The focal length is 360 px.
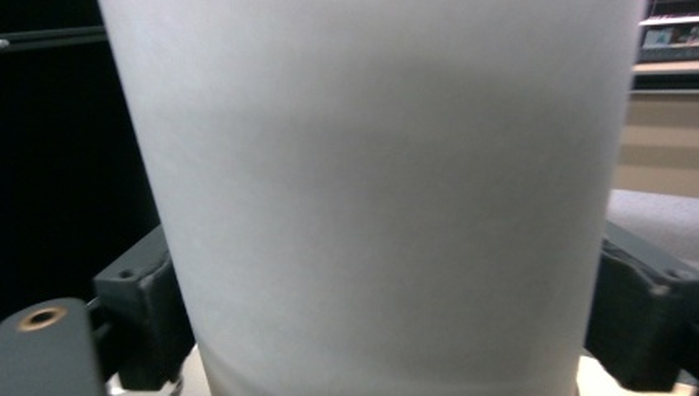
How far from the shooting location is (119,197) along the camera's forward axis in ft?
3.625

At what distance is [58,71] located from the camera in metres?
0.917

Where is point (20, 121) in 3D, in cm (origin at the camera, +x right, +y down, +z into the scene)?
(-80.6, -18.8, 87.5)

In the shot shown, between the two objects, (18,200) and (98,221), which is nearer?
(18,200)

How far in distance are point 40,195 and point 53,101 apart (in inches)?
9.73

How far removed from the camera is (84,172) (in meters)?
1.014

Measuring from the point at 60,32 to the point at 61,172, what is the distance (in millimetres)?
358

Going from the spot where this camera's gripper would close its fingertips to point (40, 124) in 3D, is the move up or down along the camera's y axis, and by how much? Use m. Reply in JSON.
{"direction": "up", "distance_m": 0.193}

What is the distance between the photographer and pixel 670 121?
3.752ft

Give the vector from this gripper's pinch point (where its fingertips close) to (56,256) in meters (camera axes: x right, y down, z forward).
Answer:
(-0.806, 0.155, 0.859)

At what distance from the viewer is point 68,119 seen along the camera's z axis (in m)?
0.960

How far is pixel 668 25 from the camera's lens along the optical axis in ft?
4.272

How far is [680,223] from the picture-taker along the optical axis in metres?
1.141

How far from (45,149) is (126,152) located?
0.205 metres

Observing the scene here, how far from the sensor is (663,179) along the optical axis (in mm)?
1216

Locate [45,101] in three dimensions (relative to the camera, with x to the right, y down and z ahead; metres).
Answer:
(-0.776, -0.246, 0.910)

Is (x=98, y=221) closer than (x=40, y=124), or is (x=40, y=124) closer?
(x=40, y=124)

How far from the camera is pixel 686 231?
43.36 inches

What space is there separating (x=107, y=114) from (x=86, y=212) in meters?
0.290

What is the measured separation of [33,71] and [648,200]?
1.913 metres

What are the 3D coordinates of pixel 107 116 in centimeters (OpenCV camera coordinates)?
(-70.6, -23.9, 104.5)

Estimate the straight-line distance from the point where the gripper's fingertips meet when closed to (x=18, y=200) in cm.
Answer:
114.0

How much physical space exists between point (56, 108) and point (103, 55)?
0.193 metres
